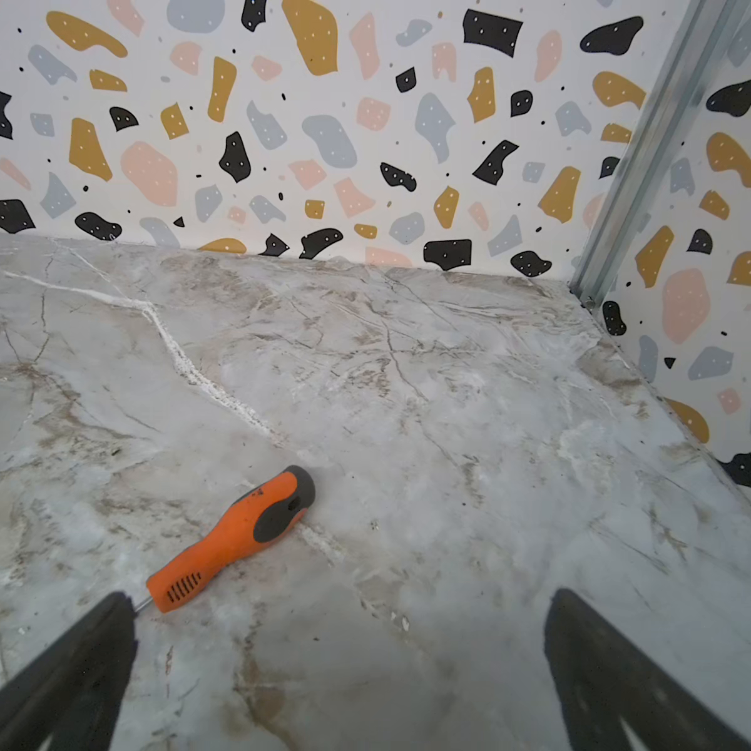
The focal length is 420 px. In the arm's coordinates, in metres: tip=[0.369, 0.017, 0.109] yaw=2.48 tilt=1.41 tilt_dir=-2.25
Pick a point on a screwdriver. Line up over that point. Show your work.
Screwdriver: at (269, 509)
Going straight down, the gripper lands: below the image
Offset right in the image: about -0.030 m
Offset up in the image: about 0.077 m
Image right, in the arm's axes = (cos(yaw), sin(yaw)) = (cos(2.48), sin(2.48)) = (-0.789, 0.614)
Image up, in the arm's axes = (-sin(yaw), cos(yaw)) = (-0.614, -0.789)
Move = offset right * image right + offset up * image up = -0.030 * (-0.789, 0.614) + 0.077 * (-0.614, -0.789) = (-0.024, -0.079) m
Goal = tip + move = (0.369, 0.017) + (-0.024, -0.079) = (0.345, -0.062) m
Length of the move = sqrt((-0.024)^2 + (-0.079)^2) = 0.083 m
Lined up before moving (within 0.02 m)? 0.083 >= 0.02, so no
